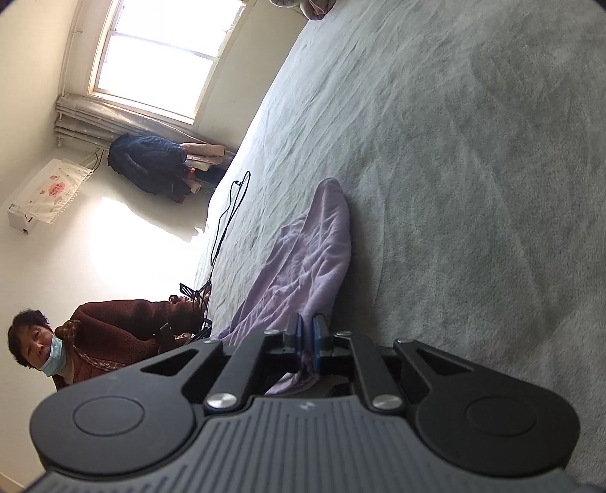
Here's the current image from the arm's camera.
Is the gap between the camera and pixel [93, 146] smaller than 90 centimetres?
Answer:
no
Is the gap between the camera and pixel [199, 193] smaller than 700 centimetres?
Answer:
yes
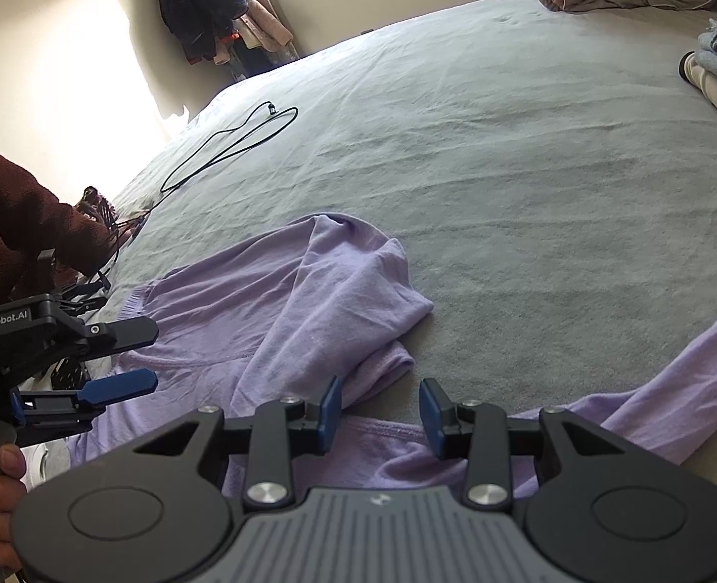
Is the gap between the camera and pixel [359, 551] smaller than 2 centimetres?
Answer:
no
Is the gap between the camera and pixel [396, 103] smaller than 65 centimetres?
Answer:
yes
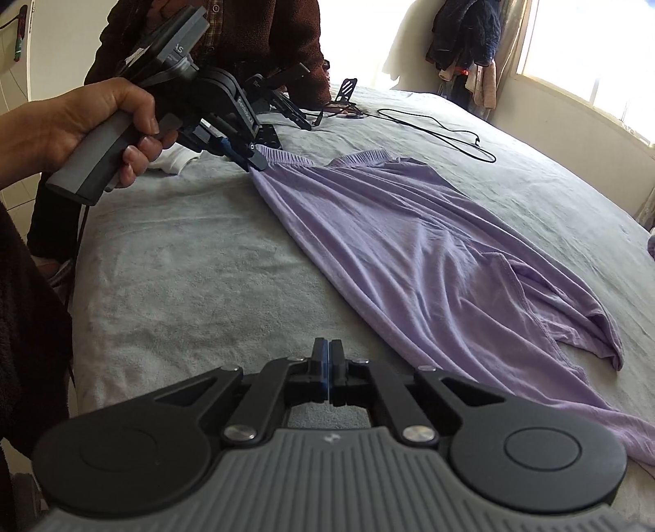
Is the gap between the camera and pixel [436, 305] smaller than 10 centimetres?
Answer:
no
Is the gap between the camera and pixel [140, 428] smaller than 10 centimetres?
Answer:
yes
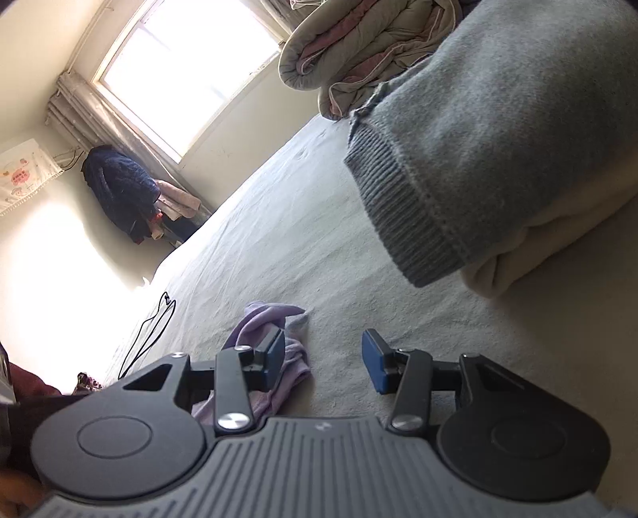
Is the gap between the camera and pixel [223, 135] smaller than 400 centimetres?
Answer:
yes
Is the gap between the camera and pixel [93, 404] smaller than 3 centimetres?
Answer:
no
